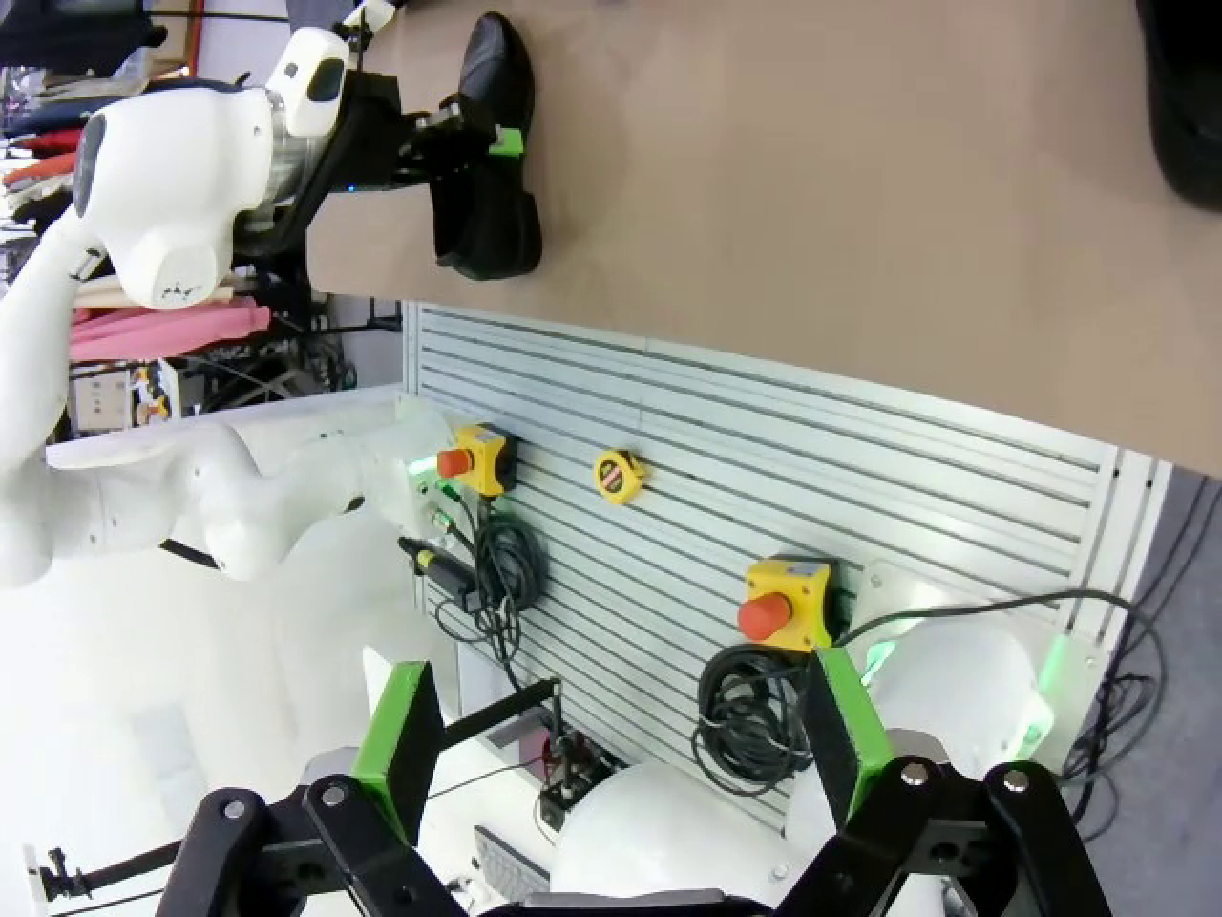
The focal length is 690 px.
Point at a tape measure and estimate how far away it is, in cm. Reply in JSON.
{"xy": [617, 469], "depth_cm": 78.5}
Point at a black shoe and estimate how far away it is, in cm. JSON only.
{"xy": [485, 218], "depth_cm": 56.9}
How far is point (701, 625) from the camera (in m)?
0.778
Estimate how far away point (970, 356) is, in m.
0.385
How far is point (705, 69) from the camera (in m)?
0.463
